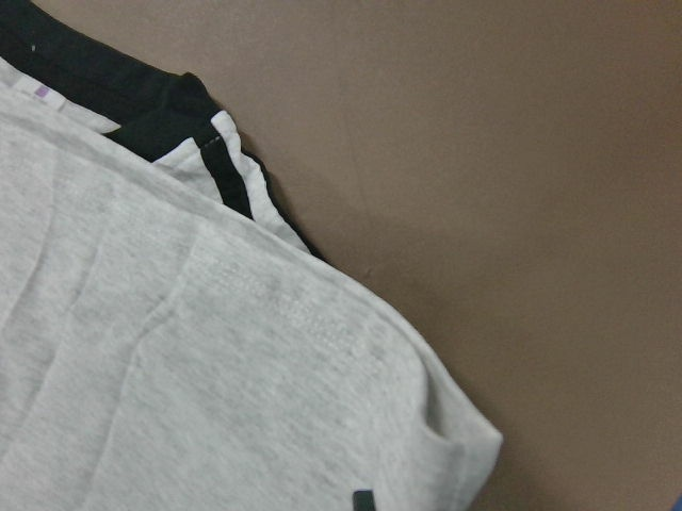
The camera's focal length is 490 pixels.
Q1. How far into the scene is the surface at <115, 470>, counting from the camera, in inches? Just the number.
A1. 8.0

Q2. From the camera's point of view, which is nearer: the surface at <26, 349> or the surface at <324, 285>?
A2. surface at <324, 285>

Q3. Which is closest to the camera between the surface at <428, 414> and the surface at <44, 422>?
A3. surface at <428, 414>

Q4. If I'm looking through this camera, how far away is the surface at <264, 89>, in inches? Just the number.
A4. 8.0

